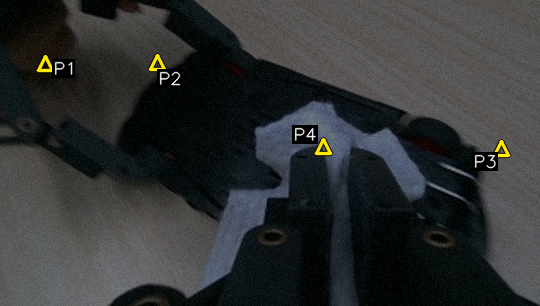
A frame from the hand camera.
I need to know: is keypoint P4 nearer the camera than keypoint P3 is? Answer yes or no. yes
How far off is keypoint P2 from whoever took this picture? 23.3 centimeters
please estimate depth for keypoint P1 21.4 centimeters
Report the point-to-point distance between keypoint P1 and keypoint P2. 5.9 centimeters
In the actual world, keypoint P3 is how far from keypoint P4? 11.6 centimeters
